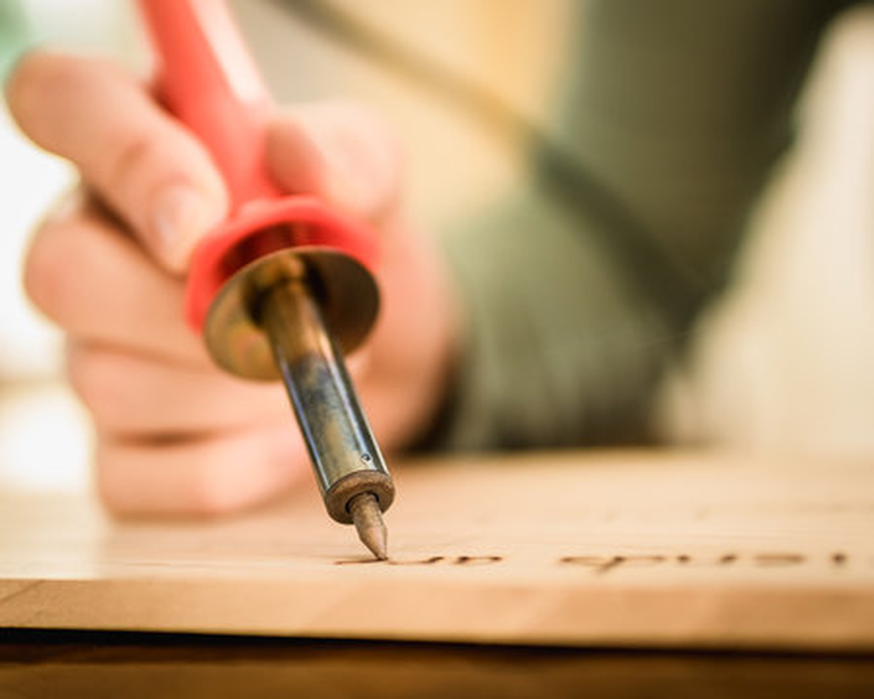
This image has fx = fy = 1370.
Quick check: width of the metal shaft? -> 1.2 cm
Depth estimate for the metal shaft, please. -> 25.4 cm
